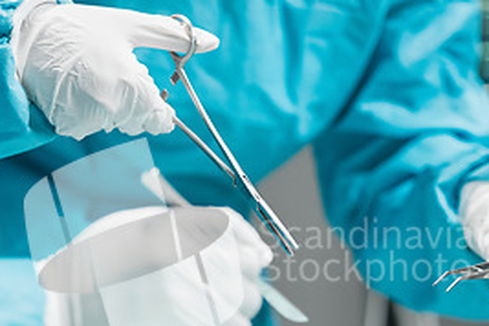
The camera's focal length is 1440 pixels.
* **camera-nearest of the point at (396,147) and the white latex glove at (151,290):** the white latex glove at (151,290)
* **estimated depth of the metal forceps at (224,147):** 92.3 centimeters
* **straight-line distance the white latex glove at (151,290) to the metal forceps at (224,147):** 10.7 centimeters
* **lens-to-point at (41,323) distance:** 89.0 centimeters
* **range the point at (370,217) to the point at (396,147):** 7.8 centimeters
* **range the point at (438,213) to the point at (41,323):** 32.4 centimeters
